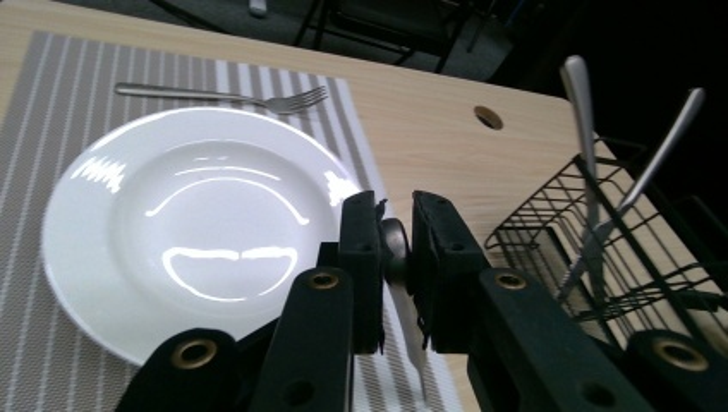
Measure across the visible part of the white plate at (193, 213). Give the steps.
True size ≈ 20.0 cm
Edges: (96, 338), (270, 119)
Size in the image = sqrt((270 - 96)^2 + (338 - 119)^2) = 280 px
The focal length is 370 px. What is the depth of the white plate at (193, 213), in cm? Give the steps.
Distance = focal length * true size / size in the image = 370 * 20.0 / 280 = 26.4 cm
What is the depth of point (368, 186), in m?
0.367
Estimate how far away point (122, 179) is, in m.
0.250
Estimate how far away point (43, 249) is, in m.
0.201
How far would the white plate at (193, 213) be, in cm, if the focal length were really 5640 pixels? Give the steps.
Distance = focal length * true size / size in the image = 5640 * 20.0 / 280 = 402.9 cm
